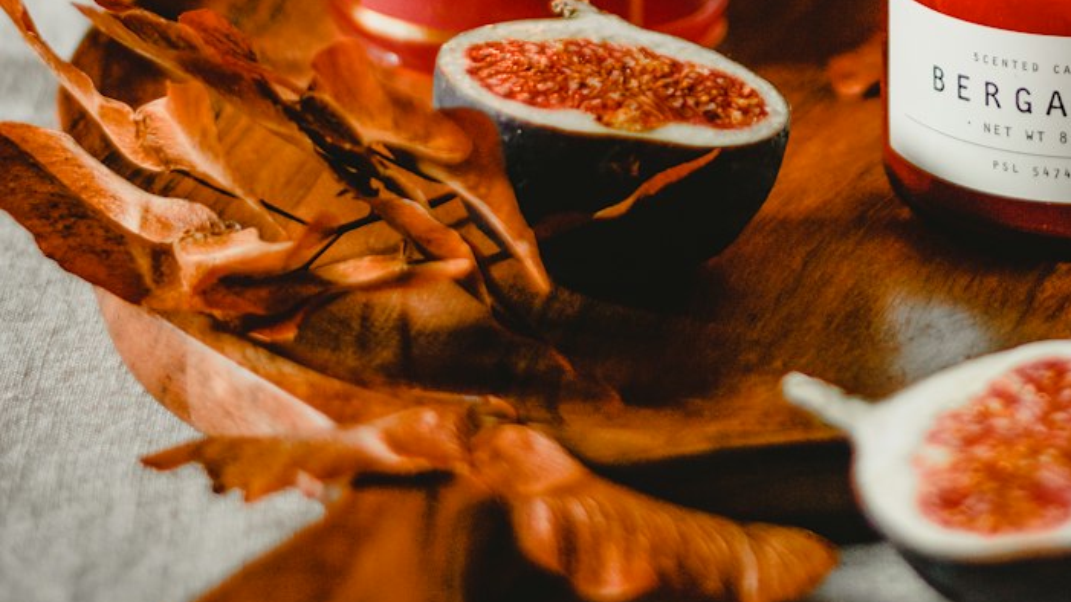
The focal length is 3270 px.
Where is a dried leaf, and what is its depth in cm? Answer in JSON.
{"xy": [540, 506], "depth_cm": 55.6}
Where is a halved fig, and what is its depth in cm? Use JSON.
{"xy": [1025, 474], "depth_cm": 54.6}
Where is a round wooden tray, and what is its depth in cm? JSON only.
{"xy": [825, 191], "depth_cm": 66.5}
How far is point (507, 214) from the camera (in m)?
0.60
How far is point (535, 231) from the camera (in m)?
0.61
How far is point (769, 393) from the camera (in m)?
0.59
